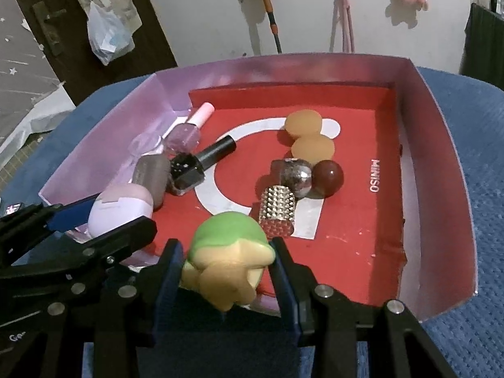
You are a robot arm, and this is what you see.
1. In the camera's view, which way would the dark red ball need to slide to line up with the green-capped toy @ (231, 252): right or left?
left
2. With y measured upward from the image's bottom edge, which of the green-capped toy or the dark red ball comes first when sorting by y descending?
the dark red ball
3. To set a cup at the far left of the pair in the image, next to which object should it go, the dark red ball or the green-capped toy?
the green-capped toy
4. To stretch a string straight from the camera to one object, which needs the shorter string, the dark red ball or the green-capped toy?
the green-capped toy
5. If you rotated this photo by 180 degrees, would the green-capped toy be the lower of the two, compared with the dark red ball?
no
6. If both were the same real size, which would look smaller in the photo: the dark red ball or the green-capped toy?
the dark red ball
